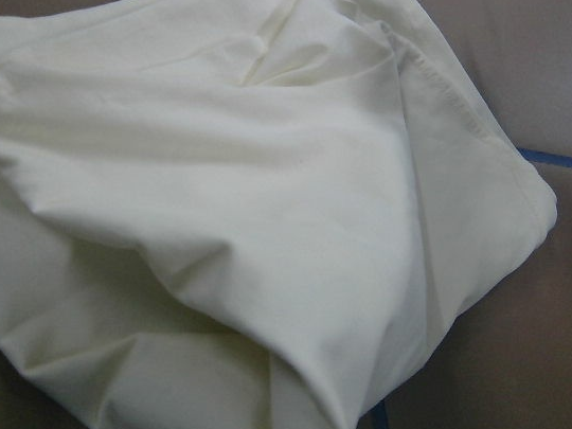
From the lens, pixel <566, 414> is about 32 cm away.
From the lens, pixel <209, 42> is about 26 cm away.
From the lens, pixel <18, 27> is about 21 cm away.
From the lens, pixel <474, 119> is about 37 cm away.
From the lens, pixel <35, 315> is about 19 cm away.
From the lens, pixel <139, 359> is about 19 cm away.
